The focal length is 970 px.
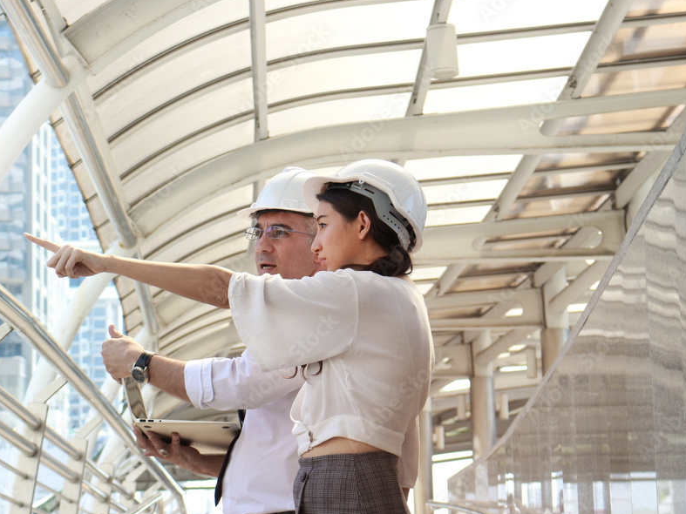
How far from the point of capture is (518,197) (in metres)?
14.3

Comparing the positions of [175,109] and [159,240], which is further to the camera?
[159,240]

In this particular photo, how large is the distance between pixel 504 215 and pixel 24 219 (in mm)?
34552

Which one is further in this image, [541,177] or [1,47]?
[541,177]

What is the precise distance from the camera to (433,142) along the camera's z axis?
10.5 metres

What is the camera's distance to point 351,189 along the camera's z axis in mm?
2464

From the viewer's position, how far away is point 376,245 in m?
2.45

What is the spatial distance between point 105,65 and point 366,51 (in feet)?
10.5

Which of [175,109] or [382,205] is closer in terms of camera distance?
[382,205]

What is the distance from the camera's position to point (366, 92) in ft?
34.5

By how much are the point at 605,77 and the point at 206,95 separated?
14.2ft

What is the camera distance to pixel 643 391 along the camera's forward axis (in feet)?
8.39

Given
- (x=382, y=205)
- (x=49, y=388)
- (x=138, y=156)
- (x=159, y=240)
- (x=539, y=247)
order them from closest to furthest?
1. (x=382, y=205)
2. (x=49, y=388)
3. (x=138, y=156)
4. (x=159, y=240)
5. (x=539, y=247)

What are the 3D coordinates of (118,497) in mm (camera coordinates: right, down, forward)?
(-3893, 4172, 16695)

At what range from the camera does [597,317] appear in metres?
3.13

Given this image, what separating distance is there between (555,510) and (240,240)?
1100 centimetres

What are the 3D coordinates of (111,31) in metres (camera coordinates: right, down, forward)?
(-1.73, -1.68, 7.16)

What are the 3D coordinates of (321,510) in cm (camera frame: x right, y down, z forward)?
(-5, 57, 218)

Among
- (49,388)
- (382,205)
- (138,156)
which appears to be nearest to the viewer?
(382,205)

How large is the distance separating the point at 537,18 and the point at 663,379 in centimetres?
752

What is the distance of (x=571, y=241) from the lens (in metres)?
17.1

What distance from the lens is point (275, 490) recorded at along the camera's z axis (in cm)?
287

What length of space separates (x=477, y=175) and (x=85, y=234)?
5237mm
